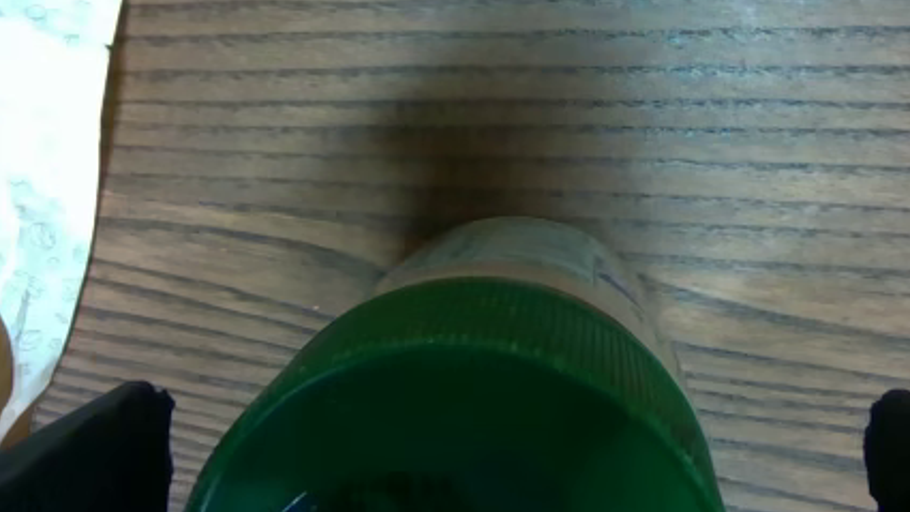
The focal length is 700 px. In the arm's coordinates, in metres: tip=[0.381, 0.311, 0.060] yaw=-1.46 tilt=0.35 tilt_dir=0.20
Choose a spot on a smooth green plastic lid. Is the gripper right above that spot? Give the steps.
Smooth green plastic lid: pixel (472, 427)
Going straight down, the gripper lands at: (534, 423)
Offset right in the picture ≈ -0.006 m
Offset up in the picture ≈ 0.008 m
Picture right, in the arm's axes = (cos(yaw), sin(yaw)) = (cos(-1.46), sin(-1.46)) = (0.111, -0.994)
Picture up, in the arm's axes = (-sin(yaw), cos(yaw)) = (0.994, 0.111)
Move = offset right × picture right + offset up × picture up = -0.006 × (0.111, -0.994) + 0.008 × (0.994, 0.111) = (0.007, 0.007) m
New position = tip + move = (0.381, 0.311) + (0.007, 0.007) = (0.388, 0.318) m
Length of the move = √(0.007² + 0.007²) = 0.010 m
Lined up (within 0.02 m)? 0.010 < 0.02, so yes
